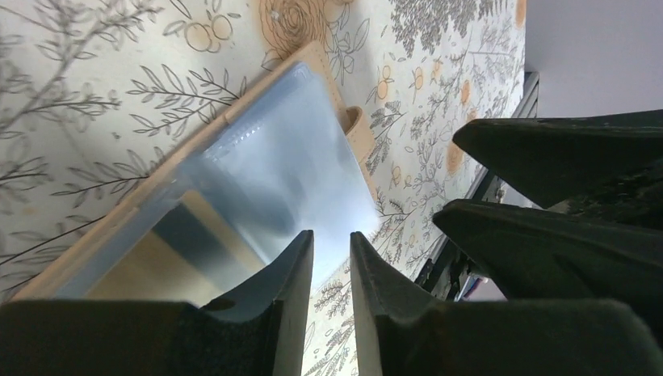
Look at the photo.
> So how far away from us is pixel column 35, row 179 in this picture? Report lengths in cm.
9.3
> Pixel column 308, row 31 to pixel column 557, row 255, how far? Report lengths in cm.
13.1
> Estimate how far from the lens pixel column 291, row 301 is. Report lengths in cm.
8.1
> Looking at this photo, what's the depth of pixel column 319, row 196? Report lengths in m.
0.158
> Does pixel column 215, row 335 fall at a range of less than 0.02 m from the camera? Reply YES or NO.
NO
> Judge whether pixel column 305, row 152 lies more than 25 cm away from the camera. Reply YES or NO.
NO
